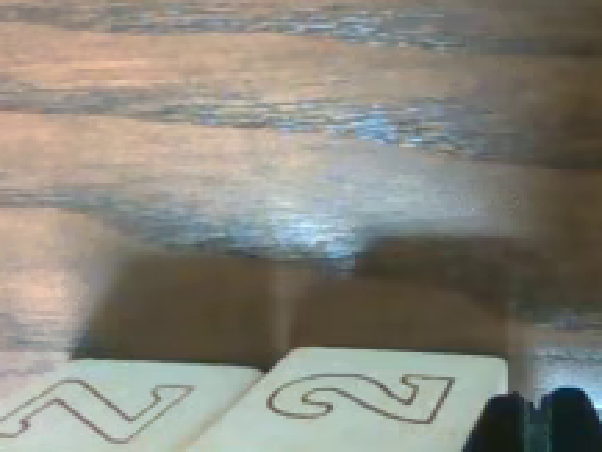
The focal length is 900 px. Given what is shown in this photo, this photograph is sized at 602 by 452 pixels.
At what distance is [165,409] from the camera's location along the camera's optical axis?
0.117m

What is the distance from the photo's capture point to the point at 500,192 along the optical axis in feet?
0.359

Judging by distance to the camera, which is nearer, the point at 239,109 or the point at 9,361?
the point at 239,109

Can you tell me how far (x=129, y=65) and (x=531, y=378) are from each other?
66mm

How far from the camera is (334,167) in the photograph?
0.117m

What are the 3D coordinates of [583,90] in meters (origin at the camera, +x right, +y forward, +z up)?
(0.033, 0.103, 0.016)

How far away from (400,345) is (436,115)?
30 millimetres

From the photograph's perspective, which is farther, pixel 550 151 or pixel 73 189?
pixel 73 189

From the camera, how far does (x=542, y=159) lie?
0.106 meters

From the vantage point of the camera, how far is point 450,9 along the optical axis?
10.7cm

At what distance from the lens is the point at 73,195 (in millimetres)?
132

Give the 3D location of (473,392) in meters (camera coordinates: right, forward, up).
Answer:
(0.020, 0.105, -0.019)

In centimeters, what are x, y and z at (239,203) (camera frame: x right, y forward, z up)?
(-0.7, 12.3, 0.3)

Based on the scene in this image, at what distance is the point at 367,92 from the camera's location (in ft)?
0.371

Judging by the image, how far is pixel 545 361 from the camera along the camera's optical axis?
0.112 m

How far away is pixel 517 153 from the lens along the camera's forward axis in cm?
10.8

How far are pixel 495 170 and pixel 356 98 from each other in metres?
0.020

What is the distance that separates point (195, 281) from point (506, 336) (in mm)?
42

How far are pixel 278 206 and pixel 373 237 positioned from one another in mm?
13

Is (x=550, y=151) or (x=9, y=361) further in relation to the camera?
(x=9, y=361)

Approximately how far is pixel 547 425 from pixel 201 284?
0.058 metres
